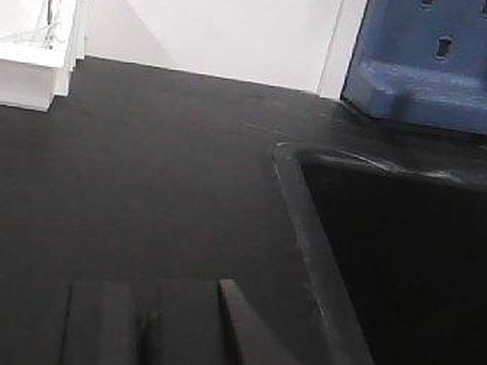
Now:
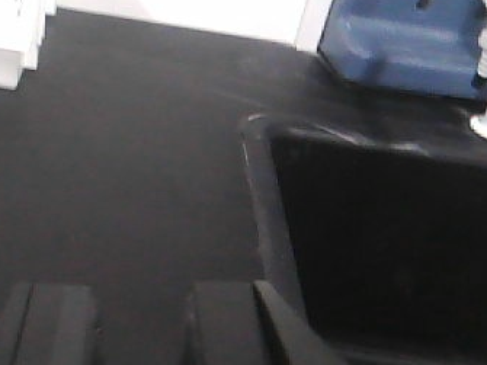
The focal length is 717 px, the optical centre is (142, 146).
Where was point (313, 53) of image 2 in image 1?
[336, 99]
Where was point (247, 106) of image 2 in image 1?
[275, 135]
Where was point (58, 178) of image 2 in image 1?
[90, 180]
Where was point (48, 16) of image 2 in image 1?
[77, 59]
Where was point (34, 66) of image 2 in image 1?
[65, 92]
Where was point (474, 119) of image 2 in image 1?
out of view
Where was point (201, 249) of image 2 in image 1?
[237, 243]
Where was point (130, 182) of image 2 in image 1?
[161, 187]
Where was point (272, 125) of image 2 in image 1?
[301, 151]
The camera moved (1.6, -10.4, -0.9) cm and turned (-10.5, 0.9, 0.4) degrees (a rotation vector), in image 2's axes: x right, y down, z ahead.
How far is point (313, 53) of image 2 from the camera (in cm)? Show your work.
Match in image 1: (336, 99)
Lens distortion: small
With the camera's turn undone = (336, 99) rotated by (10.5, -0.9, -0.4) degrees = (329, -37)
Parallax in y = -37 - 53 = -90 px
Pixels from centre = -37 - 146 = -183 px
Depth = (focal length · move down - pixels from centre · move ahead) / parallax = (717 · (-10.4) - (-183) · (-0.9)) / (-90) = (-7456.8 - 164.7) / (-90) = -7621.5 / (-90) = 84.7 cm
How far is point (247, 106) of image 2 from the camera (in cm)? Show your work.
Match in image 1: (275, 135)
Lens distortion: small
With the camera's turn undone = (275, 135) rotated by (10.5, -0.9, -0.4) degrees = (265, 1)
Parallax in y = 1 - 106 = -105 px
Pixels from centre = 1 - 146 = -145 px
Depth = (focal length · move down - pixels from centre · move ahead) / parallax = (717 · (-10.4) - (-145) · (-0.9)) / (-105) = (-7456.8 - 130.5) / (-105) = -7587.3 / (-105) = 72.3 cm
